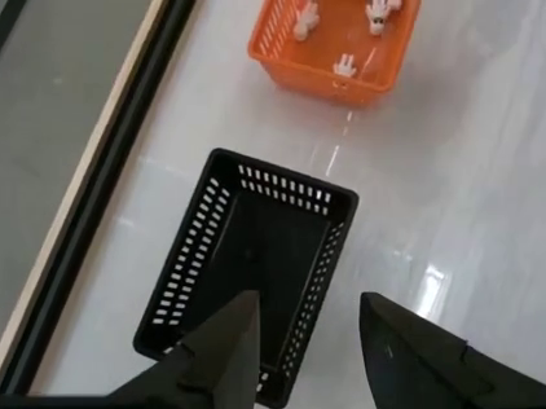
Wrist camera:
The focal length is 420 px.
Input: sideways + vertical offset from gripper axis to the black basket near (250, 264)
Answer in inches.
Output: Left: 1.1 in, then down: 3.2 in.
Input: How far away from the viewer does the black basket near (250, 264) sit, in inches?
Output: 13.4 in.
